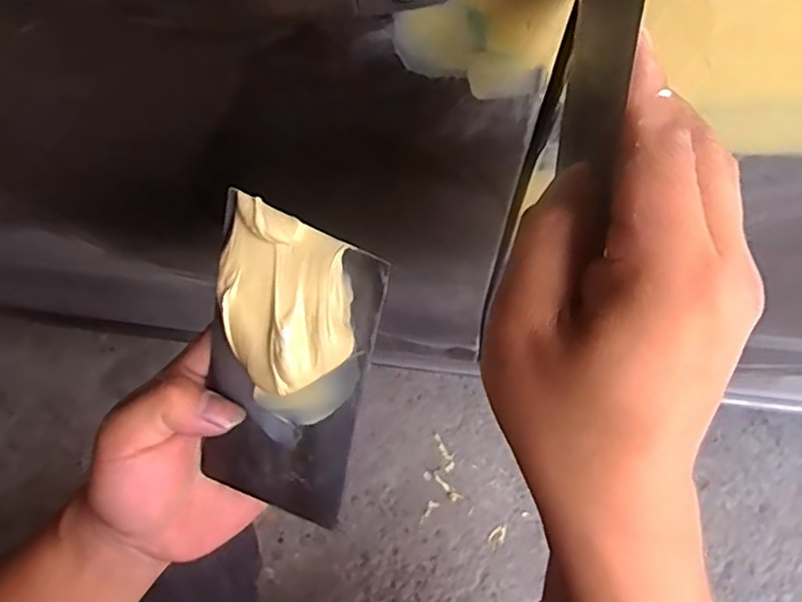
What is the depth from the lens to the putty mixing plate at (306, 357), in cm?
26.5
